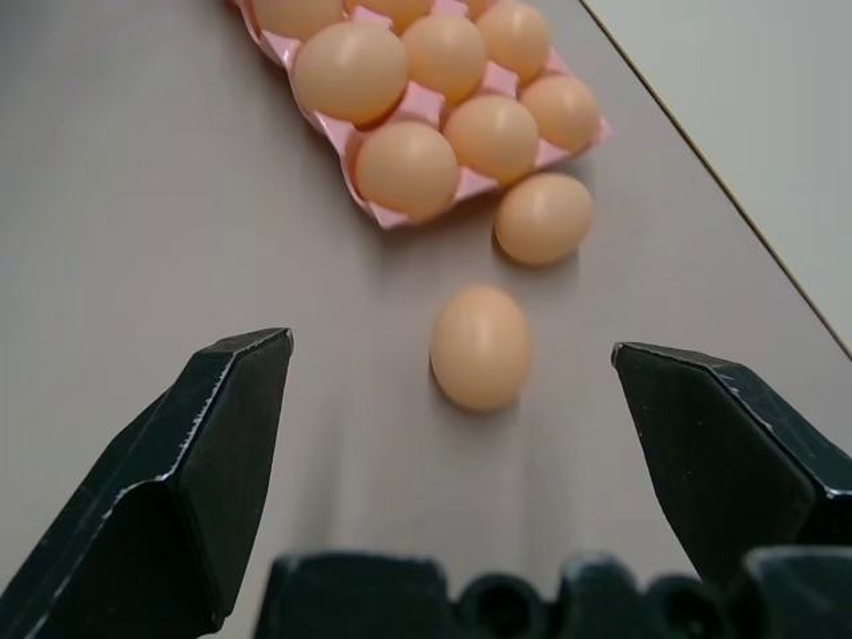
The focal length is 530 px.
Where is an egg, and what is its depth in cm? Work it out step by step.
Pixel: (481, 352)
Edges: (481, 285), (481, 410)
Size in the image = 410 - 285 = 125 px
Physical size: about 4.7 cm
Depth = focal length * physical size / size in the image = 530 * 4.7 / 125 = 19.9 cm
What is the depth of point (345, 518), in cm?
17.8
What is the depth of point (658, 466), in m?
0.088
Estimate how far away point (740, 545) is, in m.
0.067
